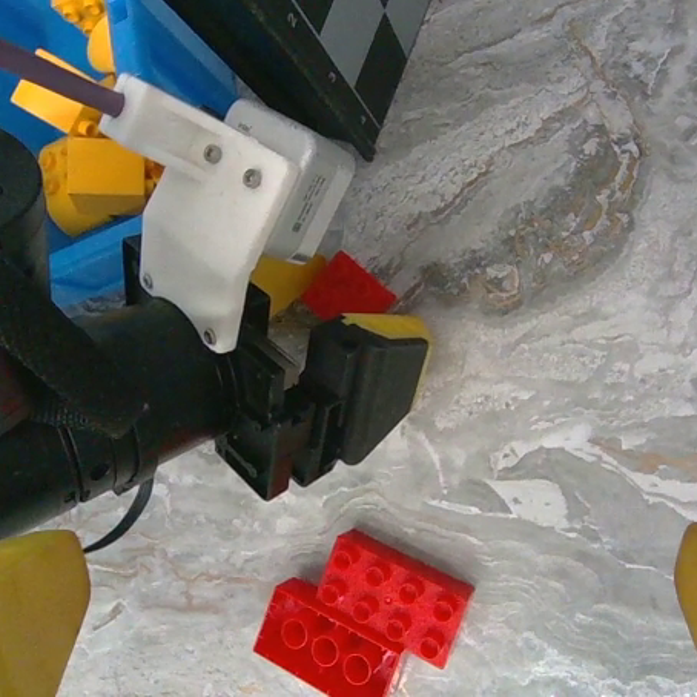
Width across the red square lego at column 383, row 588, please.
1.3 inches.
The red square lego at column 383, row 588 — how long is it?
2.5 inches.
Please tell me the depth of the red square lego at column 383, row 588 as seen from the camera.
10.3 inches.
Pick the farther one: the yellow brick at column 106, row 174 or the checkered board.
The yellow brick.
